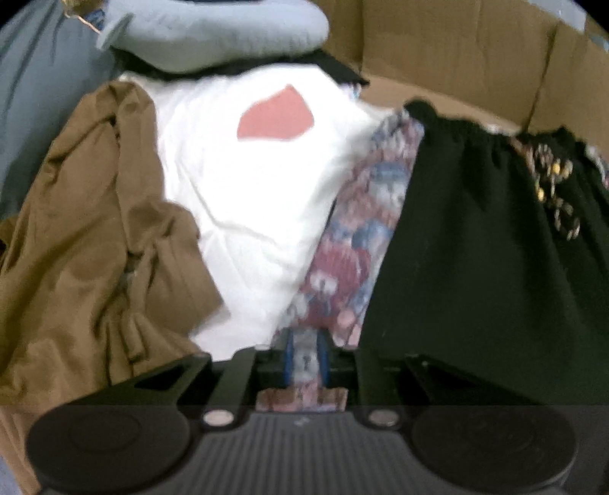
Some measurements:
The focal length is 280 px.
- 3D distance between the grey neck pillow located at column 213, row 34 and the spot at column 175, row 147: 5.4 in.
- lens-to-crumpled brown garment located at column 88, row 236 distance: 6.2 in.
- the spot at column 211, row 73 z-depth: 10.7 in.
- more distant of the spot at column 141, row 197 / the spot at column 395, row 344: The spot at column 141, row 197.
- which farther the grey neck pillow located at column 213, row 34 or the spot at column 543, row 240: The grey neck pillow located at column 213, row 34.
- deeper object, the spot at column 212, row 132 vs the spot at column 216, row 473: The spot at column 212, row 132.
